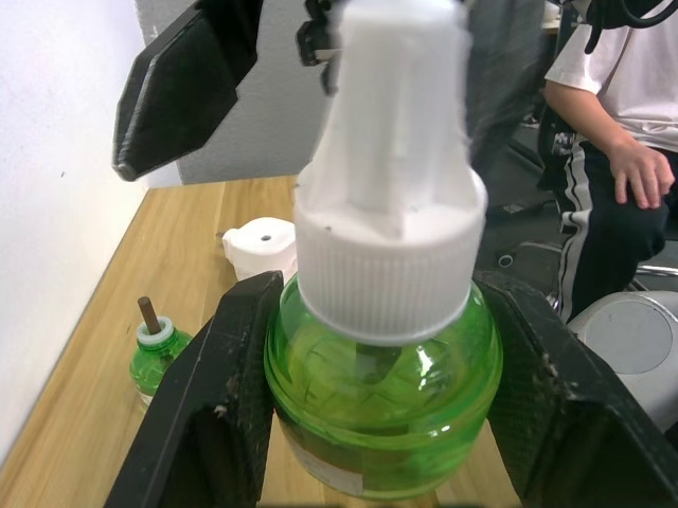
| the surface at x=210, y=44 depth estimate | 0.109 m |
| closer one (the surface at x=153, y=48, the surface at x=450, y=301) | the surface at x=450, y=301 |
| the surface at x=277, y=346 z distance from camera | 0.069 m |
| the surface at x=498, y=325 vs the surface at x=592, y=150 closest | the surface at x=498, y=325 |
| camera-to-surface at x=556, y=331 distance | 0.066 m |
